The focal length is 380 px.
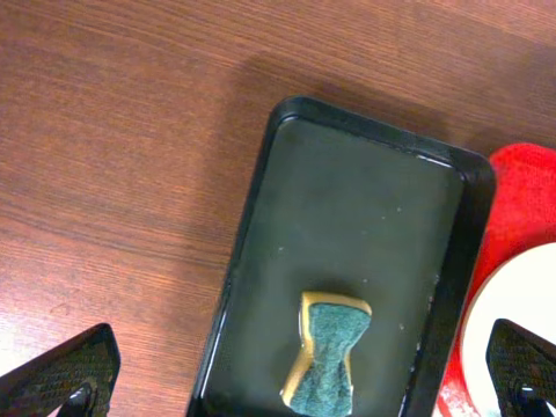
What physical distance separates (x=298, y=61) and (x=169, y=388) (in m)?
0.291

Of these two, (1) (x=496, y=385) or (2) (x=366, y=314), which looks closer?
(1) (x=496, y=385)

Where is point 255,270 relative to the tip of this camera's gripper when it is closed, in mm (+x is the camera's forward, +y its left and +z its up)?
(219, 24, -17)

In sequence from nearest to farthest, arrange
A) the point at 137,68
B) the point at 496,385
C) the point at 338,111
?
the point at 496,385 → the point at 338,111 → the point at 137,68

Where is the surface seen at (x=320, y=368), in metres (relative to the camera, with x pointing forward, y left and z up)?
(0.294, -0.034, -0.127)

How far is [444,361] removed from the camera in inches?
11.53

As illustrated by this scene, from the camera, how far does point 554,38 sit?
33.0cm

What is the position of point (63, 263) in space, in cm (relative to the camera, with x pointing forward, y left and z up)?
(30.7, 16.8, -4.3)

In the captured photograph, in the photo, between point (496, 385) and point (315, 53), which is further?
point (315, 53)

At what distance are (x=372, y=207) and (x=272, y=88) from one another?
131mm

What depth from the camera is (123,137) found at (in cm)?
30.8

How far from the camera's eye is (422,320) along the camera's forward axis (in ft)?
1.061

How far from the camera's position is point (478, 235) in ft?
0.961

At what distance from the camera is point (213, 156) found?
0.313 m

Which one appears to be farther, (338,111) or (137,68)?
(137,68)

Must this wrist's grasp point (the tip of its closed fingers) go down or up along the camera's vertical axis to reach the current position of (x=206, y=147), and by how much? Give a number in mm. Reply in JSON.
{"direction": "up", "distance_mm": 84}

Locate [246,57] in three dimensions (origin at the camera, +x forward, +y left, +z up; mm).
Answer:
(313, 26, 125)

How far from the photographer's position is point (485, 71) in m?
0.327

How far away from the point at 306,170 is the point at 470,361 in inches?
8.89

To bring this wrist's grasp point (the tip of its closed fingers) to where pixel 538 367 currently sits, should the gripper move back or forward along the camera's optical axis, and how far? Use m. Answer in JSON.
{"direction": "back", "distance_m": 0.023}

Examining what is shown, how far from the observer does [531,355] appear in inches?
2.93

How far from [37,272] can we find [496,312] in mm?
388

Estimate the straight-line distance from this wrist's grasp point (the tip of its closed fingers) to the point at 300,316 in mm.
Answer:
225

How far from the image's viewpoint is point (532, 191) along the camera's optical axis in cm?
32.8

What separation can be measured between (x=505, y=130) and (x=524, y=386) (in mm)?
316

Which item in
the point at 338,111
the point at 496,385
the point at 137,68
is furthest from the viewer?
the point at 137,68

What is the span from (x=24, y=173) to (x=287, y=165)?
0.204m
